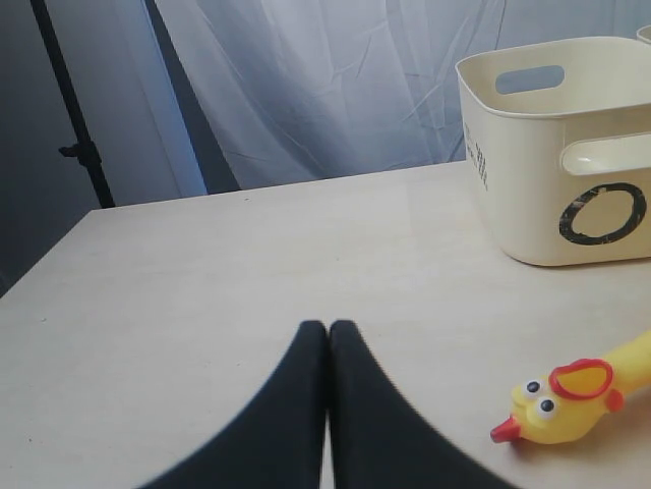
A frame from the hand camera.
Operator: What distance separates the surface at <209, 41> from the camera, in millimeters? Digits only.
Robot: 865
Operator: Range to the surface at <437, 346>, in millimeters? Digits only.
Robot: 385
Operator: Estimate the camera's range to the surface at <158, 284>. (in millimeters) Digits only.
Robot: 534
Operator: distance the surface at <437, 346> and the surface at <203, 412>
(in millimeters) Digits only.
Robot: 181
